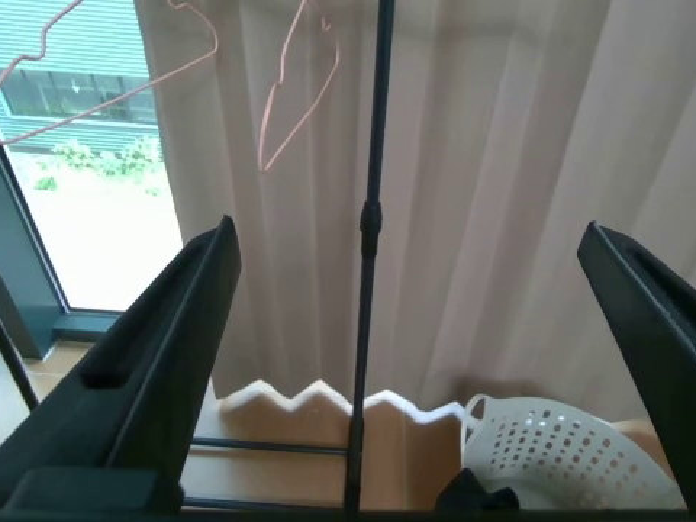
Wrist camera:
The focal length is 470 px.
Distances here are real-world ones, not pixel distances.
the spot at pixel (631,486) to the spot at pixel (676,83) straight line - 83.5 cm
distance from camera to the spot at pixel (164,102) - 88.9 cm
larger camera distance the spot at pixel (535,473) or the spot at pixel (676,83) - the spot at pixel (535,473)
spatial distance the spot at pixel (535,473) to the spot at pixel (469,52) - 102.5 cm
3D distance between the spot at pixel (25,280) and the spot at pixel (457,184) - 127.5 cm
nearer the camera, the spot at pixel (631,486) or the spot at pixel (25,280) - the spot at pixel (631,486)
